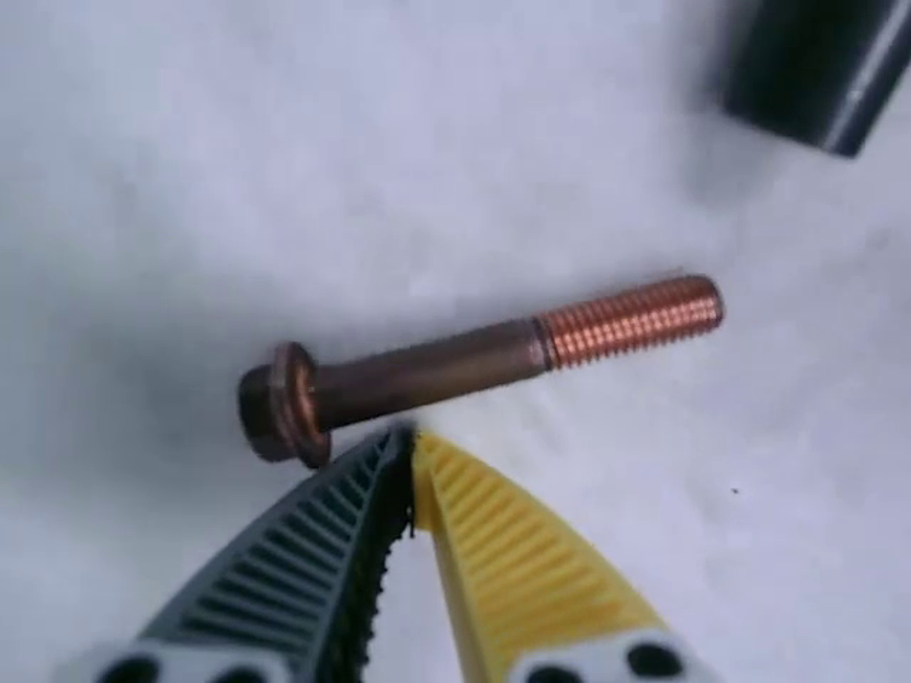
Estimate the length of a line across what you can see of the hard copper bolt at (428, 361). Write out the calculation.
Actual size ≈ 7.3 cm
Endpoints: (242, 426), (666, 279)
Apparent size = sqrt((666 - 242)^2 + (426 - 279)^2) = 449 px
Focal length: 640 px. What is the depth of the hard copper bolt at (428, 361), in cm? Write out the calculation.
Depth = focal length * actual size / apparent size = 640 * 7.3 / 449 = 10.4 cm
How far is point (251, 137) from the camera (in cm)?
8.9
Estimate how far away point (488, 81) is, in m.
0.088
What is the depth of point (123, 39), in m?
0.082
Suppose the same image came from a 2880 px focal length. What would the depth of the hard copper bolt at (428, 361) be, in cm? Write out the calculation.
Depth = focal length * actual size / apparent size = 2880 * 7.3 / 449 = 46.8 cm
